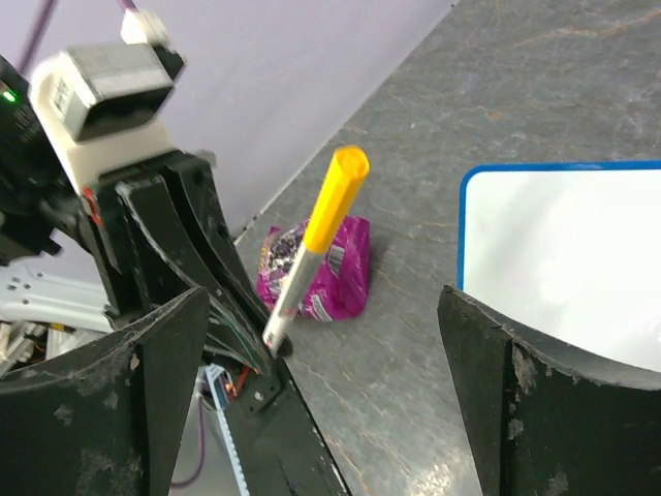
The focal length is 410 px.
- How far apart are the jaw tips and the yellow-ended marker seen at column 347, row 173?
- About 4.7 centimeters straight-line.
